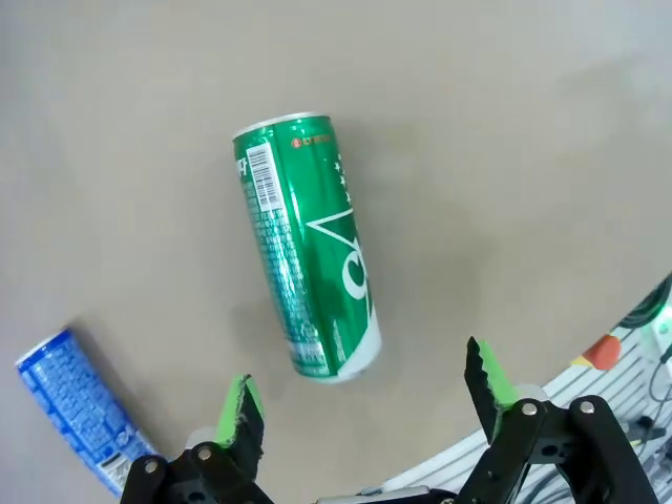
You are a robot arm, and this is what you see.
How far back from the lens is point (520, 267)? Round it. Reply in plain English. Close to 24 cm.
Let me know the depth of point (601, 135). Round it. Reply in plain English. Its depth is about 22 cm.
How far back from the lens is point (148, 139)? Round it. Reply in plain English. 21 cm, roughly.
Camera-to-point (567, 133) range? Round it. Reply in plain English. Maybe 22 cm.
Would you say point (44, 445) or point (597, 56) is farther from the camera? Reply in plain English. Point (44, 445) is the more distant one.
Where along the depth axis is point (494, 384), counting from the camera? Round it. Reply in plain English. Estimated at 11 cm.
